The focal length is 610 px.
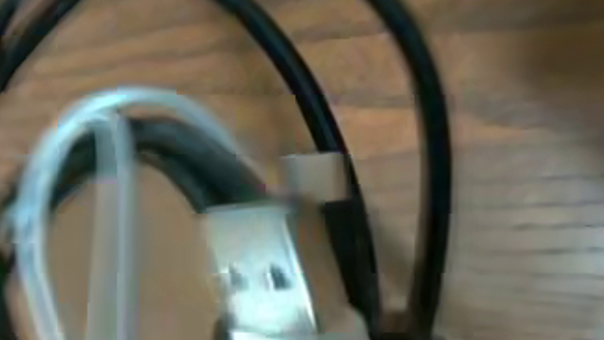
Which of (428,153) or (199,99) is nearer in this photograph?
(428,153)

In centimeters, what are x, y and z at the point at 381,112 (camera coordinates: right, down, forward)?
(2.0, -1.4, 15.0)

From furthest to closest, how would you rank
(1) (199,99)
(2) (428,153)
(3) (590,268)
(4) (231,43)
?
1. (1) (199,99)
2. (4) (231,43)
3. (2) (428,153)
4. (3) (590,268)

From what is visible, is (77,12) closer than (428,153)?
No

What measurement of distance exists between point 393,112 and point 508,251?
0.141ft

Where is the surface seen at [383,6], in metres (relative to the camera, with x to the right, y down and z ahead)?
(0.019, -0.038, 0.139)

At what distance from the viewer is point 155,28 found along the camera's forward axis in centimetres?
21.3

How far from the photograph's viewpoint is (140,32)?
22.1 centimetres

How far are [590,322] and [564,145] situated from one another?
0.040 metres

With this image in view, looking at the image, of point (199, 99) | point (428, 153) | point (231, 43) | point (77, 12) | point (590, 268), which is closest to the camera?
point (590, 268)

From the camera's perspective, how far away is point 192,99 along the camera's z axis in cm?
21.0

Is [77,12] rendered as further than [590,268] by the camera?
Yes

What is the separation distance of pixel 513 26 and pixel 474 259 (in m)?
0.056

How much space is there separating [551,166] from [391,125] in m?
0.042

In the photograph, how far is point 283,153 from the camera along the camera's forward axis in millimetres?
182

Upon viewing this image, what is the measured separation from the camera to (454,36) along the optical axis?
12.8cm

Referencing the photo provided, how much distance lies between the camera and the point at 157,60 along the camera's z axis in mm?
218

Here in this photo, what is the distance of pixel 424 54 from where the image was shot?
135 millimetres

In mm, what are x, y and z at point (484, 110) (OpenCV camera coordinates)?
(39, -13, 128)

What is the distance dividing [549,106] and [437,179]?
0.114ft

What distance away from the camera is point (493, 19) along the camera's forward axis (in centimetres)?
12.0

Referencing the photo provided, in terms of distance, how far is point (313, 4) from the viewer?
155mm
